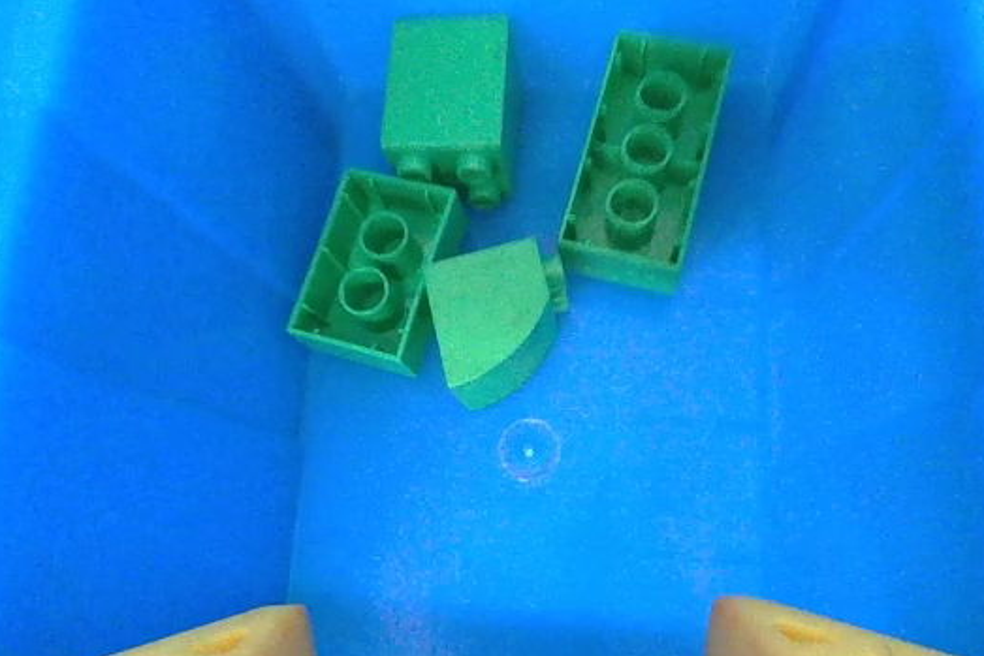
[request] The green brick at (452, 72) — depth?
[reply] 0.181m.
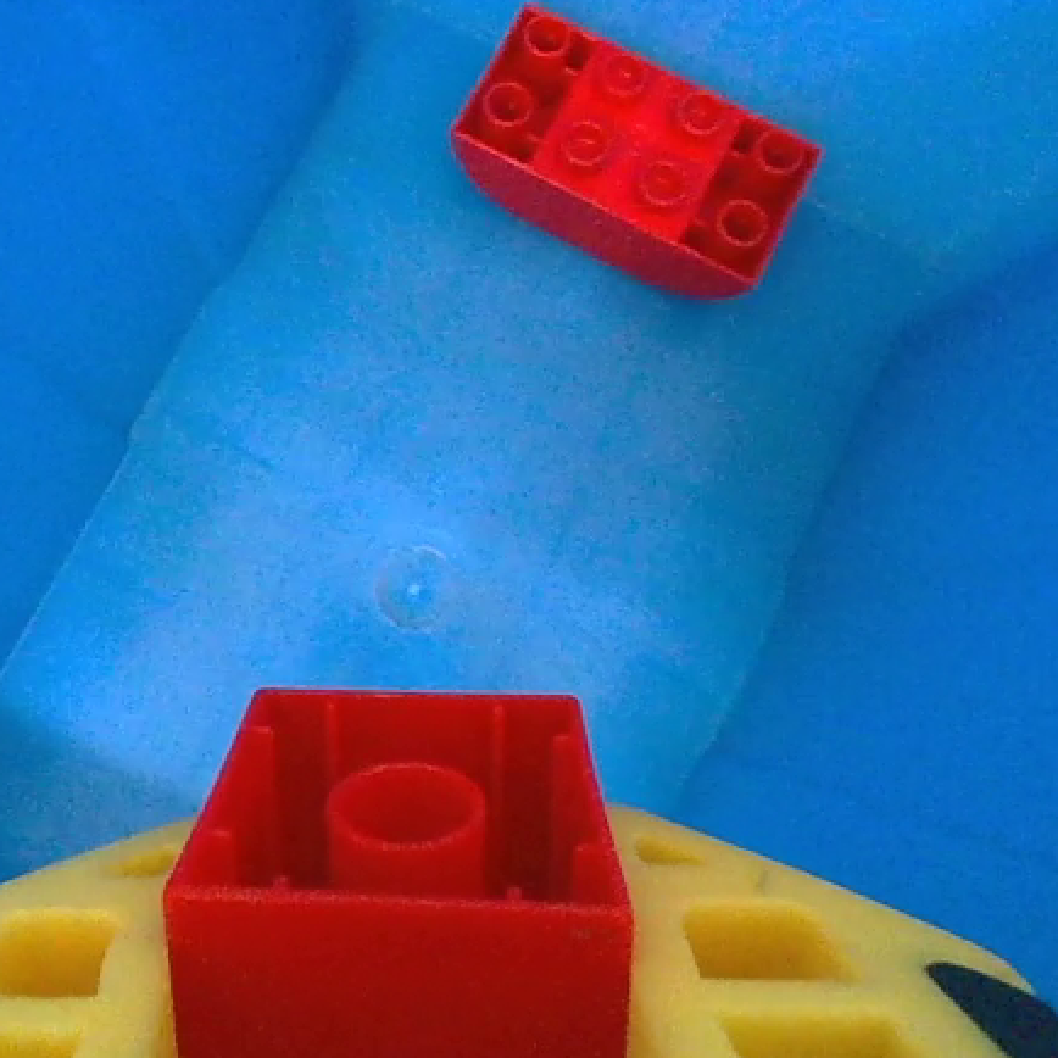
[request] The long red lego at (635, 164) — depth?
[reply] 0.176m.
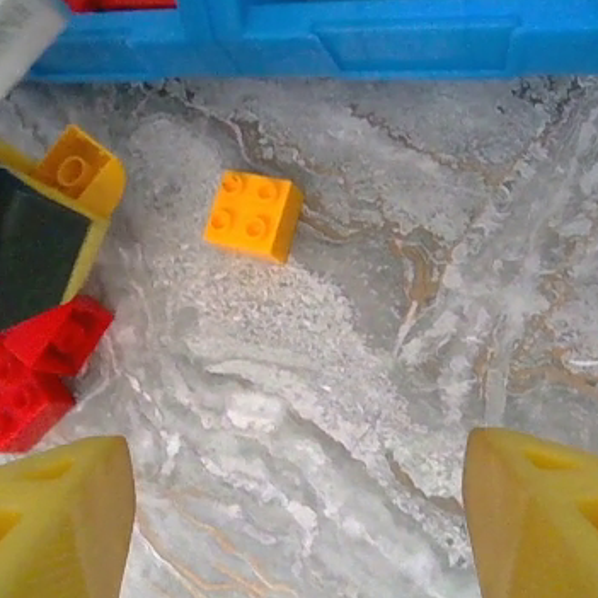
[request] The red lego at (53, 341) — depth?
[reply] 0.278m.
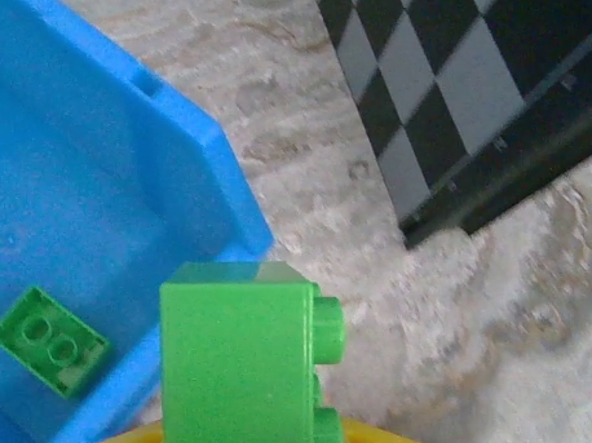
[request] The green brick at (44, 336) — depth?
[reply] 0.242m.
